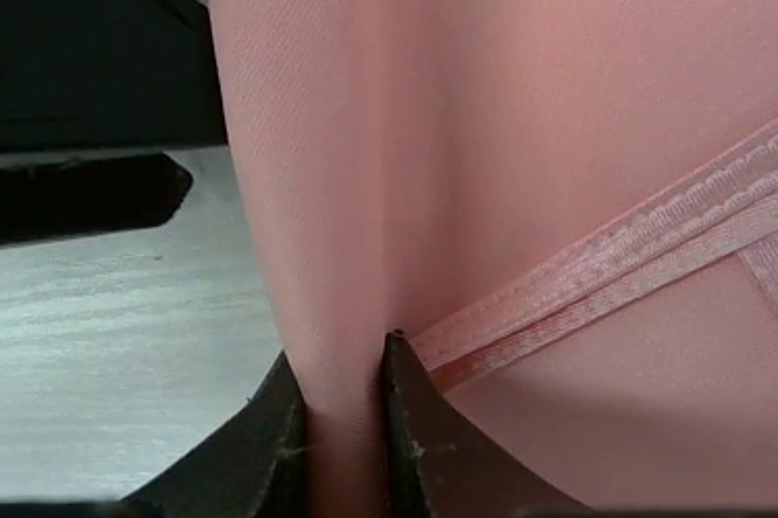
1. Please say if the stitched hem near (741,204) is on the left or right of the tool.
Easy: right.
2. What's the distance between the gripper's fingertips and the cloth near (346,356)?
2.1 cm, roughly.
3. Quick one: depth of the stitched hem near (741,204)?
Estimated at 11.6 cm.
